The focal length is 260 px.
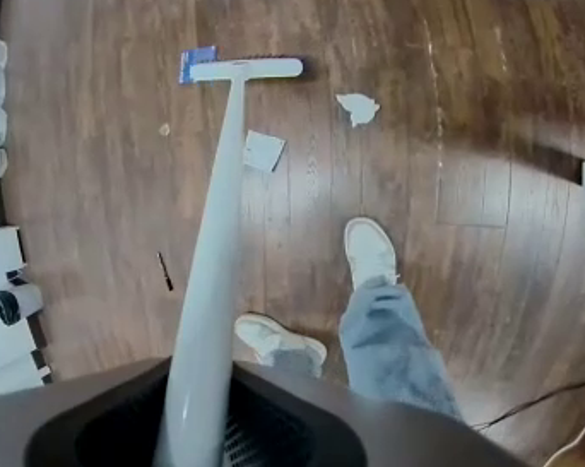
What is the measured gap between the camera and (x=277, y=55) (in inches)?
22.55

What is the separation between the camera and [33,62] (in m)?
0.763

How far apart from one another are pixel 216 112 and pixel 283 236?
380mm

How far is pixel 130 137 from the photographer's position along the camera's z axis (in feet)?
2.365

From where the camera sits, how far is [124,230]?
0.814m

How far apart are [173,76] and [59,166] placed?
0.774 m

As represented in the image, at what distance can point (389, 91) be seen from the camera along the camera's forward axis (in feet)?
1.790

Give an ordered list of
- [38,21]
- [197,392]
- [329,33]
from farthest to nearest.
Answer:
[38,21] > [329,33] > [197,392]

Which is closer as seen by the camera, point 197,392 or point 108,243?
point 197,392

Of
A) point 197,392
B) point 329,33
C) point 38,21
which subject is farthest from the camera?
point 38,21

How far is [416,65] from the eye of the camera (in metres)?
0.519

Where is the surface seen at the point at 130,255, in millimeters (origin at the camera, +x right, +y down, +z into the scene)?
(-595, 87, 833)

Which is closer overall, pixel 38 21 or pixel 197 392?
pixel 197 392

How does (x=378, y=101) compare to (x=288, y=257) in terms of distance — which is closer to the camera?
(x=378, y=101)

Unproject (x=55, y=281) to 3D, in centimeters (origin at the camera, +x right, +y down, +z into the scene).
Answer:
(-133.2, 29.4, 106.1)

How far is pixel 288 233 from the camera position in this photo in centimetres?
67.2

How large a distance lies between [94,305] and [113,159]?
0.744 meters

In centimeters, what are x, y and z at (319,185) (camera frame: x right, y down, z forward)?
(6.4, -11.2, 62.7)

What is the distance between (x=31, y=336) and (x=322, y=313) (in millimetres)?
2101

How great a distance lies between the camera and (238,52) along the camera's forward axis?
0.588 meters

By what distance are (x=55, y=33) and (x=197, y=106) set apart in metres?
1.012

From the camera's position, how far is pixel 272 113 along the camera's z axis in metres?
0.611

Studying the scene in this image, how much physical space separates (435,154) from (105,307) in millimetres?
1329
